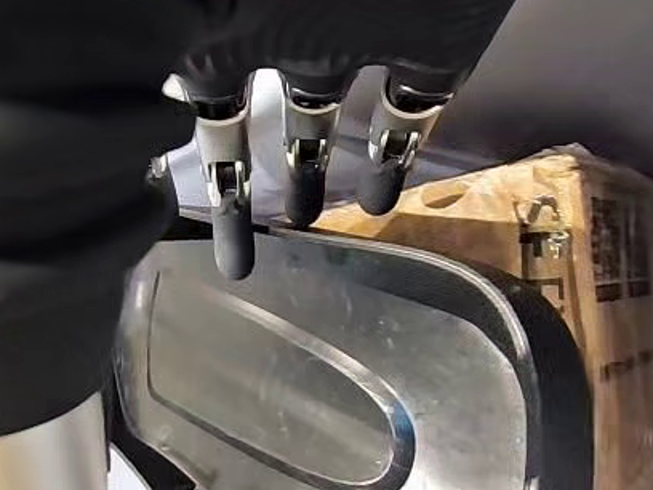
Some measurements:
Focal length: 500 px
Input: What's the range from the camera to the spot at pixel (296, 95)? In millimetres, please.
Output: 139 millimetres from the camera.
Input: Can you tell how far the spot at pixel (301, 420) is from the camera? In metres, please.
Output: Roughly 0.204 metres.
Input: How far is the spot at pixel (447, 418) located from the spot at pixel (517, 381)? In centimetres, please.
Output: They're about 2.8 centimetres apart.
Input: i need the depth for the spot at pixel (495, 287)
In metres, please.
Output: About 0.150 metres from the camera.
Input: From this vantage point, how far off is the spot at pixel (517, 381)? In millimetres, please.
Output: Somewhere near 142 millimetres.
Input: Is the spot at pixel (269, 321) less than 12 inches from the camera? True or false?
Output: true
